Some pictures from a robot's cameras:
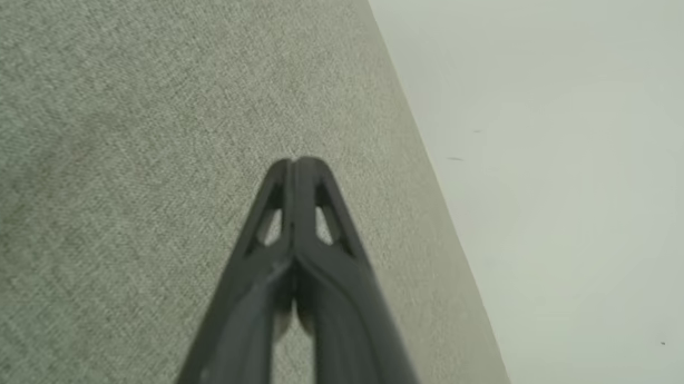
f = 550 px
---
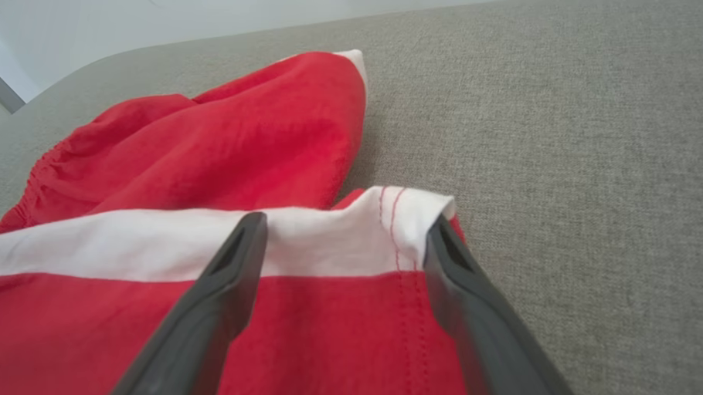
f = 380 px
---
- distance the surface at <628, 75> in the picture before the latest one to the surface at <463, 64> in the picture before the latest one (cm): 17
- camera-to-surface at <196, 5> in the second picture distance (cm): 58
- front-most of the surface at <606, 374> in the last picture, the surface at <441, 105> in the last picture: surface at <606, 374> in the last picture
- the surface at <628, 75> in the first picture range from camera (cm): 61
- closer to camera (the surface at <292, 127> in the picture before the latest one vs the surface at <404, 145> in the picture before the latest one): surface at <292, 127> in the picture before the latest one
